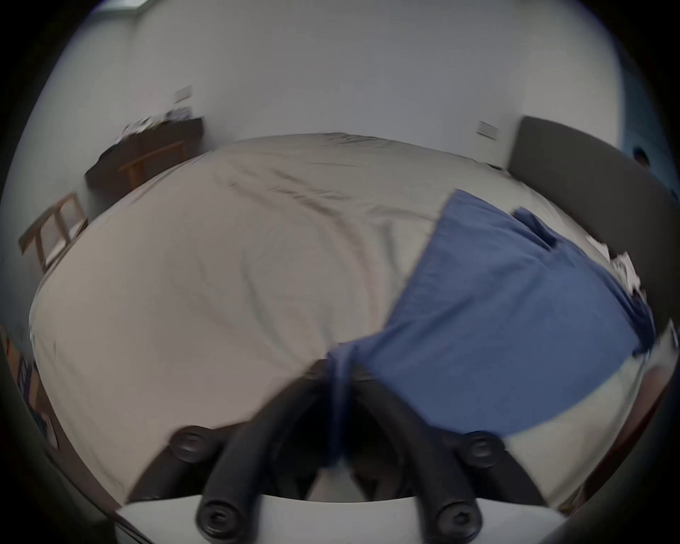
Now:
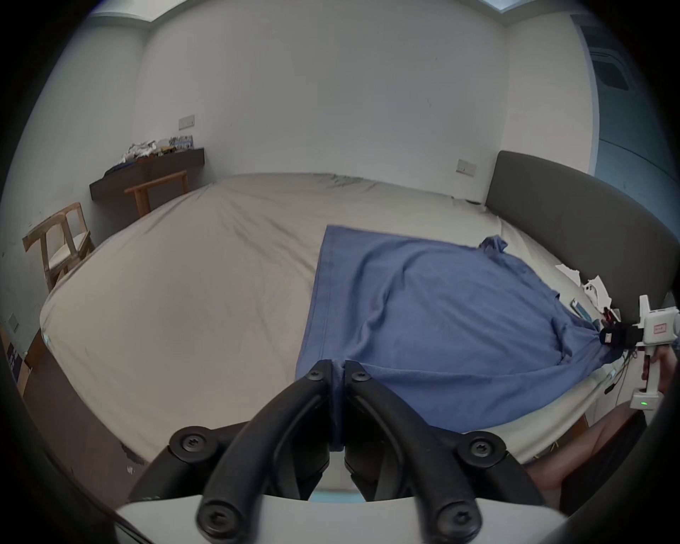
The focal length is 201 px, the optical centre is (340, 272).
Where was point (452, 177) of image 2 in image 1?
[472, 139]
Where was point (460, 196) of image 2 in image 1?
[482, 160]
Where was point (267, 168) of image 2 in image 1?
[271, 132]
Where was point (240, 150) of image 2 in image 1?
[241, 116]
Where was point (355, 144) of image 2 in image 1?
[367, 102]
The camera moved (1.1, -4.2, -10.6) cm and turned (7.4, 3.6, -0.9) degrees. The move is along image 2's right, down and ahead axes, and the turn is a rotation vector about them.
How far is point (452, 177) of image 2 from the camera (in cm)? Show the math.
Same point in image 1: (472, 139)
Lens distortion: too large to triangulate
Estimated depth ≈ 125.2 cm
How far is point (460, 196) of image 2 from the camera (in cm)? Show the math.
Same point in image 1: (482, 160)
Lens distortion: too large to triangulate
Estimated depth ≈ 132.9 cm
